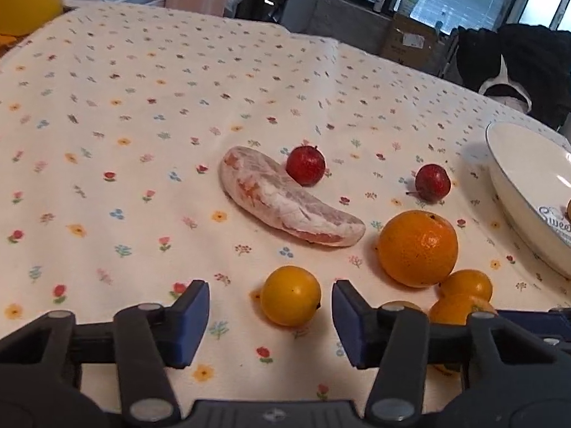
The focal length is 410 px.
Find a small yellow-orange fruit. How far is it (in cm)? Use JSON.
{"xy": [290, 296], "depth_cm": 16.5}
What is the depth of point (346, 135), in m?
0.318
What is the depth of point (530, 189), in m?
0.330
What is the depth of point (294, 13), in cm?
229.3
